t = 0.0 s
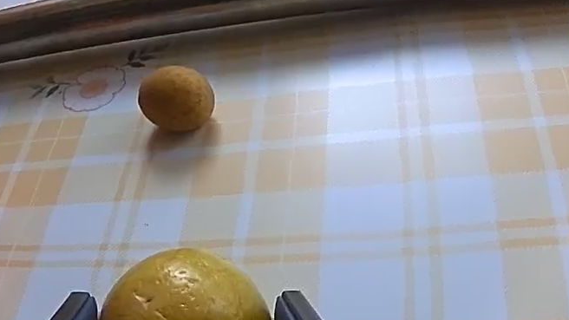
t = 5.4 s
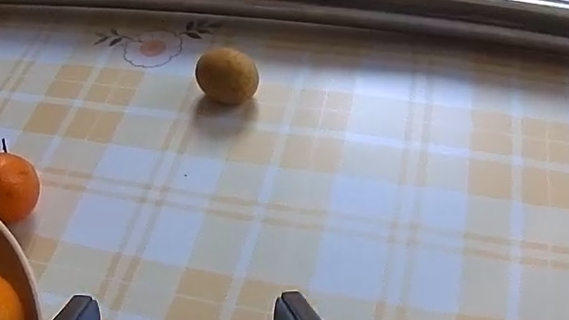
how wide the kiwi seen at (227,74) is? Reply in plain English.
3.0 cm or so.
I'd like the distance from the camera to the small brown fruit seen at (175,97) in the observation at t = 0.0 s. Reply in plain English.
Depth: 24.6 cm.
